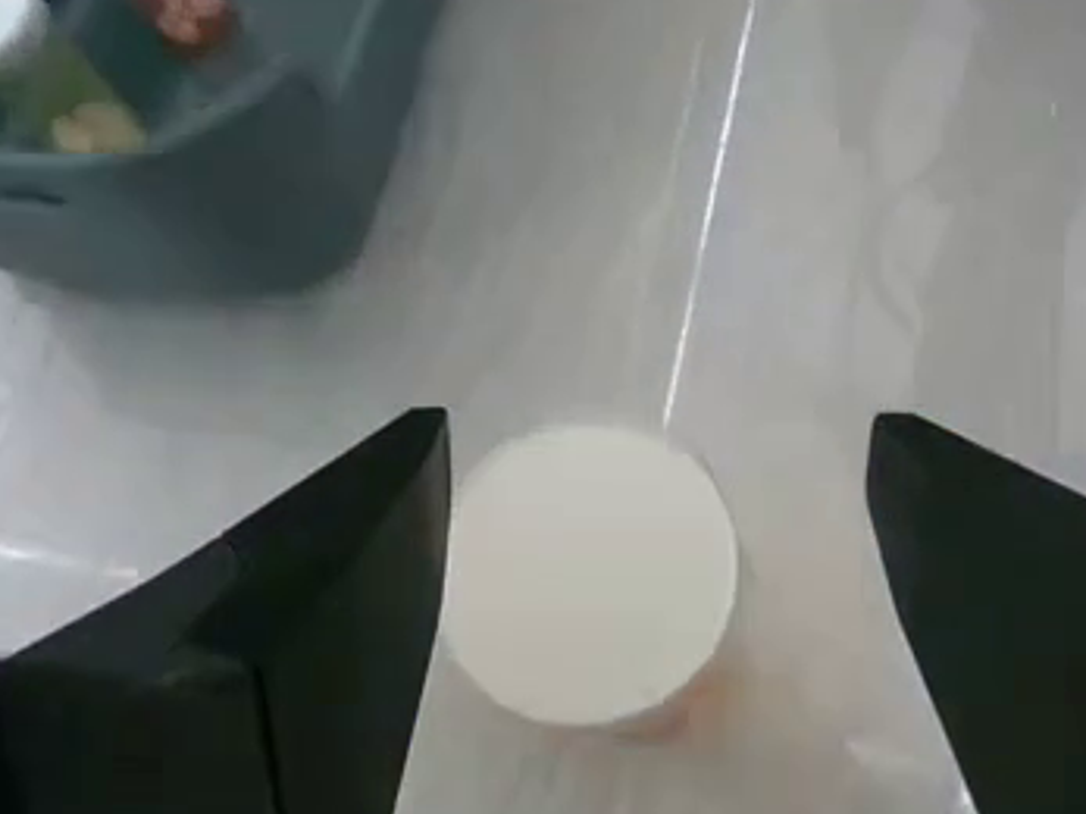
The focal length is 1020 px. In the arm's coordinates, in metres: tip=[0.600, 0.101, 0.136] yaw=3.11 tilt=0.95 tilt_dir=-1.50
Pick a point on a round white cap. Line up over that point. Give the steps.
Round white cap: at (596, 536)
Where the gripper would land: (685, 569)
Offset right in the picture ≈ -0.012 m
Offset up in the picture ≈ 0.006 m
Picture right, in the arm's axes = (cos(yaw), sin(yaw)) = (cos(3.11), sin(3.11)) = (-1.000, 0.032)
Picture up, in the arm's axes = (-sin(yaw), cos(yaw)) = (-0.032, -1.000)
Move = offset right * picture right + offset up * picture up = -0.012 * (-1.000, 0.032) + 0.006 * (-0.032, -1.000) = (0.012, -0.006) m
Goal = tip + move = (0.600, 0.101) + (0.012, -0.006) = (0.612, 0.095) m
Length of the move = sqrt(0.012^2 + (-0.006)^2) = 0.013 m
Lined up before the move (within 0.02 m)? 0.013 < 0.02, so yes
